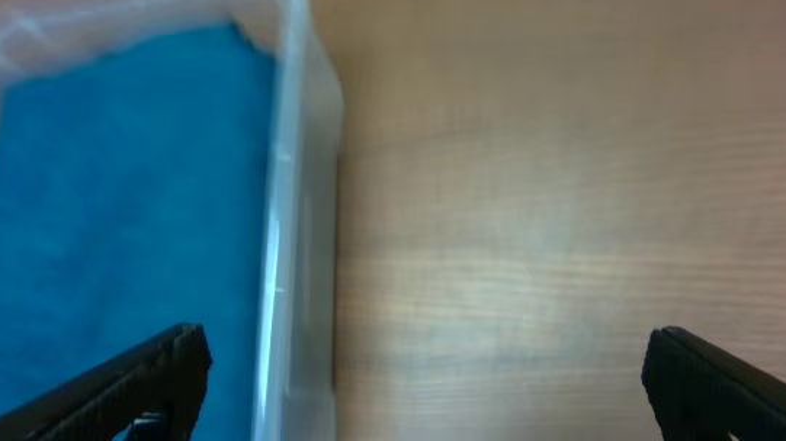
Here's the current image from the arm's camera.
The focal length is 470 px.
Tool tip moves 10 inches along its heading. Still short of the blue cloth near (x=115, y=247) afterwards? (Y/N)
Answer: N
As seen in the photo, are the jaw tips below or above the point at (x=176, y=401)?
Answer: above
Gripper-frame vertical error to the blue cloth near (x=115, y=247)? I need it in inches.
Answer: down: 3.5
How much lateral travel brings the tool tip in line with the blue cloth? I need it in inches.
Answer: left: 7.7
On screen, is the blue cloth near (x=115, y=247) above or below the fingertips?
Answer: above
